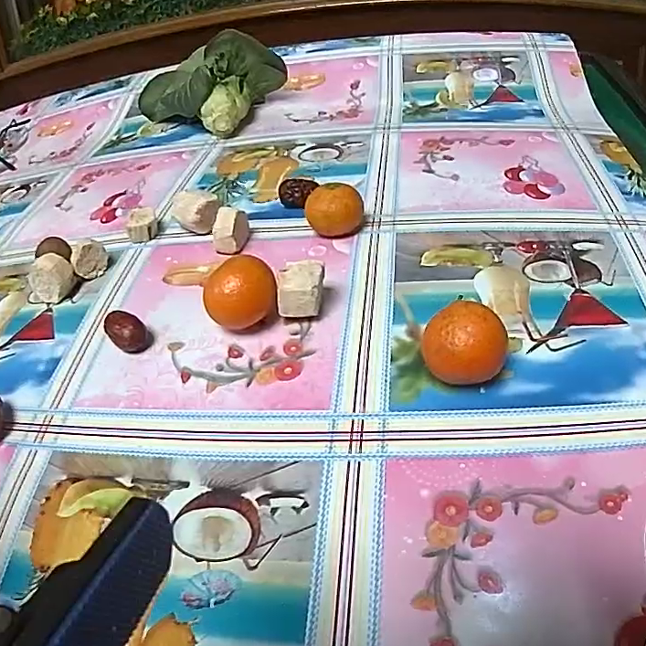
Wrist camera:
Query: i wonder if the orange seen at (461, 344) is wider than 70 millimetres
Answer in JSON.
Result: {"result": false}
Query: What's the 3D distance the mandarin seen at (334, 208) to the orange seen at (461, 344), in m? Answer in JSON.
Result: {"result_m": 0.122}
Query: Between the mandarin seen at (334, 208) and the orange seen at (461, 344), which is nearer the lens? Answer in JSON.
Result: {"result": "orange"}
